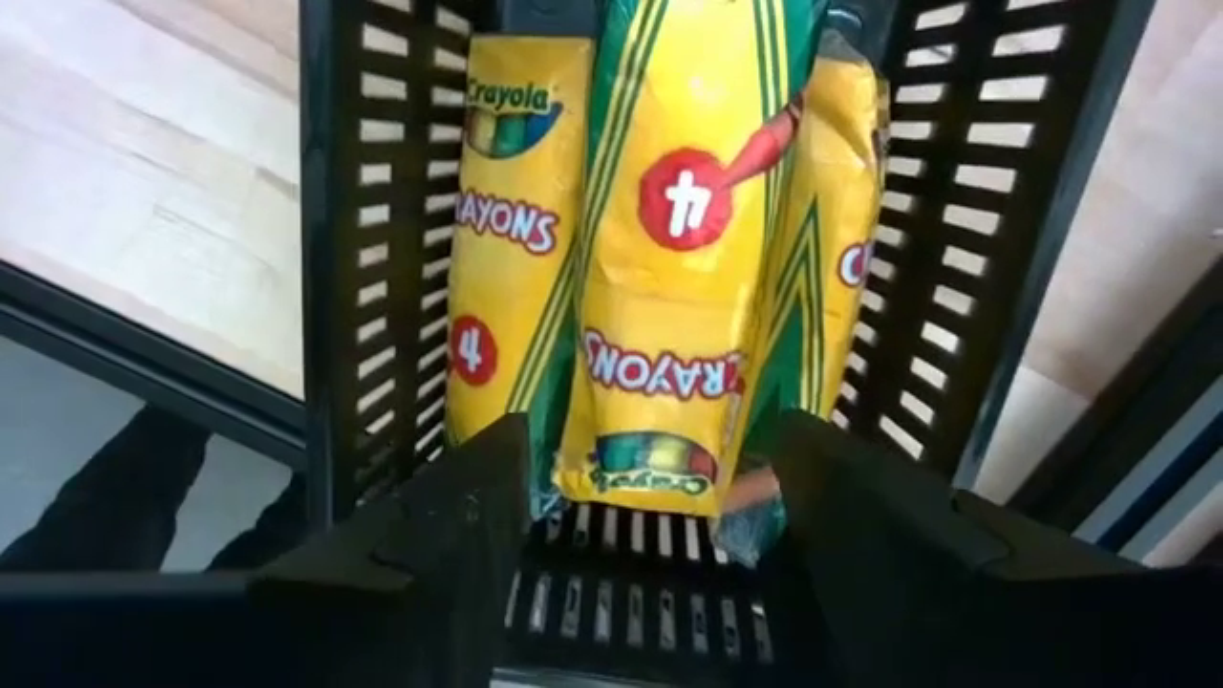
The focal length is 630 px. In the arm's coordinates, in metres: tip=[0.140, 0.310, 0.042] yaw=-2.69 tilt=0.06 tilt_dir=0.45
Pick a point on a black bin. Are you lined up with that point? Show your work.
Black bin: pixel (365, 230)
Spot straight below the gripper: (666, 395)
Error right in the picture: about -0.057 m
Error up in the picture: about 0.034 m
Picture right, in the arm's axes = (cos(yaw), sin(yaw)) = (cos(-2.69), sin(-2.69)) = (-0.900, -0.436)
Picture up, in the arm's axes = (-sin(yaw), cos(yaw)) = (0.436, -0.900)
Move = error right * picture right + error up * picture up = -0.057 * (-0.900, -0.436) + 0.034 * (0.436, -0.900) = (0.066, -0.006) m
Target = tip + move = (0.140, 0.310) + (0.066, -0.006) = (0.206, 0.304) m
Length of the move = sqrt(0.066^2 + (-0.006)^2) = 0.066 m
Lined up (within 0.02 m)? 0.066 >= 0.02, so no
